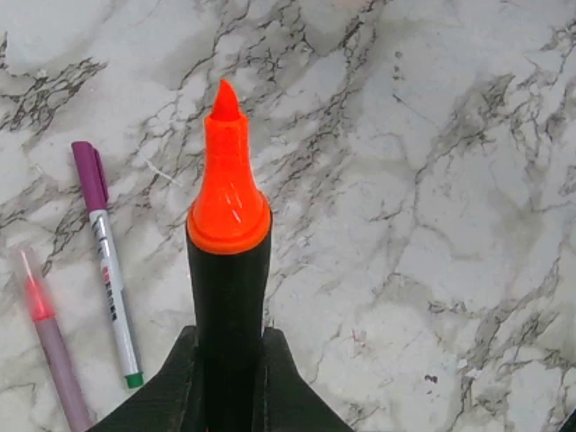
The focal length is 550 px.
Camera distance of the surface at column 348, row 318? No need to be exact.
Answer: approximately 34 centimeters
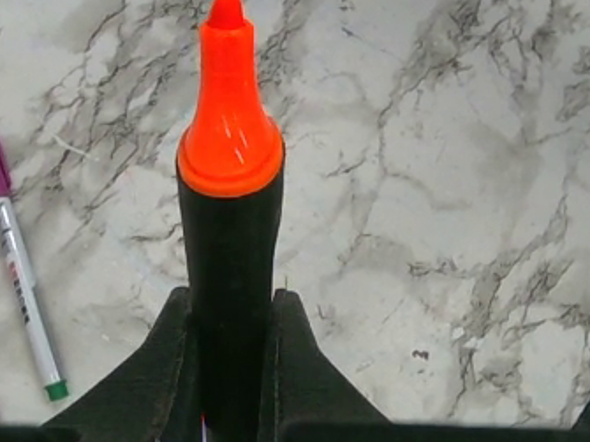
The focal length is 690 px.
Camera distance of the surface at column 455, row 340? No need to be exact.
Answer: approximately 38 centimeters
